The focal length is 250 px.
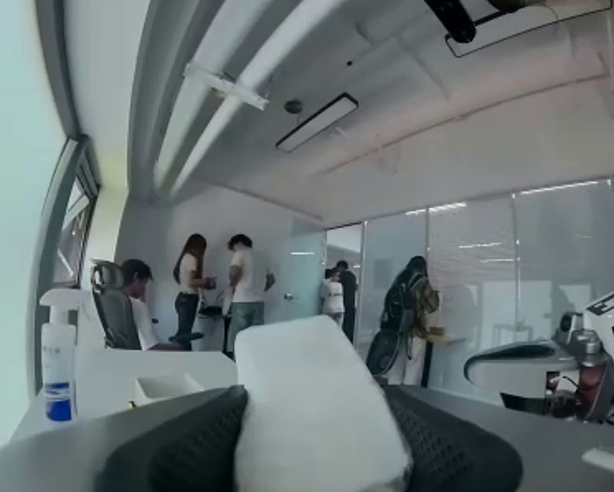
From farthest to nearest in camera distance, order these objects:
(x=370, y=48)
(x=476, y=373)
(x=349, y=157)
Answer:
1. (x=349, y=157)
2. (x=370, y=48)
3. (x=476, y=373)

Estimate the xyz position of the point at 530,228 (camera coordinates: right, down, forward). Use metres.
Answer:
(2.369, -0.235, 2.110)

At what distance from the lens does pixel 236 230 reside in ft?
12.166

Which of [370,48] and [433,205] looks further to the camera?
[433,205]

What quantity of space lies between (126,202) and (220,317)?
6.445 feet

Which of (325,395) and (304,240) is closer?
(325,395)

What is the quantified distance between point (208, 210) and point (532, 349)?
3.731 m

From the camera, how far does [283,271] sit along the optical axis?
13.446ft

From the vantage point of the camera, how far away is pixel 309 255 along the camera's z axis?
4.467 metres

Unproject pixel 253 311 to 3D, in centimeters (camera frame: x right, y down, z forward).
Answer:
(-60.3, 72.3, 268.7)

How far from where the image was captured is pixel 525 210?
217.9 cm

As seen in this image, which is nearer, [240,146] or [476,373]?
[476,373]

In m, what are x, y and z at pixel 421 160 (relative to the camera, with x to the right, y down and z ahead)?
(1.622, -1.240, 3.304)

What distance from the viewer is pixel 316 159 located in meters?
4.283

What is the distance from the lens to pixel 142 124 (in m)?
1.413

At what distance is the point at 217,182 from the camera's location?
11.844ft

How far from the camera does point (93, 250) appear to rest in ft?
5.805

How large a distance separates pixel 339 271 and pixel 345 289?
33.7cm

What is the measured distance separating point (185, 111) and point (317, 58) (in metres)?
1.694

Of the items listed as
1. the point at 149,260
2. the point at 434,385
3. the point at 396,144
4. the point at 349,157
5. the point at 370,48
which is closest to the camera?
the point at 370,48

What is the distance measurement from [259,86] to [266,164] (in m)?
3.167

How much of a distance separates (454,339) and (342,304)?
1960 millimetres

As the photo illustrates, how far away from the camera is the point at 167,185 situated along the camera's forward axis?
247.6 centimetres
